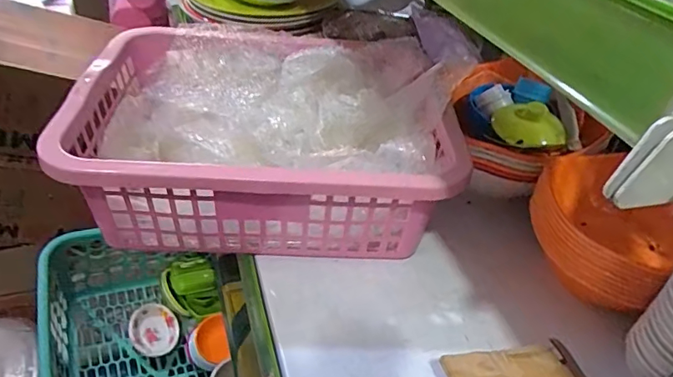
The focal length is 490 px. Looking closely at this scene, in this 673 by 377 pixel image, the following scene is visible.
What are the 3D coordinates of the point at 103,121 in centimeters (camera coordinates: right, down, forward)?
(-26.1, -7.6, 55.6)

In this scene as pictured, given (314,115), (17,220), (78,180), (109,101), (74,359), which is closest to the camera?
(78,180)

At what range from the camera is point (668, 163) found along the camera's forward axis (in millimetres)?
169

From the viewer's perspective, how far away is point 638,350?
46.0 cm

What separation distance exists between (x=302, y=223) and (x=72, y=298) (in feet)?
1.84

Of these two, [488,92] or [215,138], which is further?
[488,92]

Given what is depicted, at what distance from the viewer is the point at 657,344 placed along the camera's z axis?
1.435ft

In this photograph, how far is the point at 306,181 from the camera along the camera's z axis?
44.9 cm

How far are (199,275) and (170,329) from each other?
0.10 m

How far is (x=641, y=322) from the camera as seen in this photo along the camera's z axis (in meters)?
0.47

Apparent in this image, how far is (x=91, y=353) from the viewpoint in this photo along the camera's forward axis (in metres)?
0.83

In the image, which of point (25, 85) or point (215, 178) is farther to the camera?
point (25, 85)

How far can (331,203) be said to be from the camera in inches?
19.29

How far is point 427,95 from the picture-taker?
1.909 feet

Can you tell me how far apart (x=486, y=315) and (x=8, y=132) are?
30.94 inches

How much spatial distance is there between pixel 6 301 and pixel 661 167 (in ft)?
3.71

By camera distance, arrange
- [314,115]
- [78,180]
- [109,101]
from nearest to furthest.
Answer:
[78,180], [109,101], [314,115]

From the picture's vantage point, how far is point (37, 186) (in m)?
0.87

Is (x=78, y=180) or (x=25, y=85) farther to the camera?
(x=25, y=85)

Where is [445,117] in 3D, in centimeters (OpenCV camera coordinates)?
(12.1, -7.9, 54.8)

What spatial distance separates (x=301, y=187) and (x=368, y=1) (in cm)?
67.1

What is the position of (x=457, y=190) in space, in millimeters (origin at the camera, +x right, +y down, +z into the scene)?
(113, 2, 463)

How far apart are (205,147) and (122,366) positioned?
0.47 m
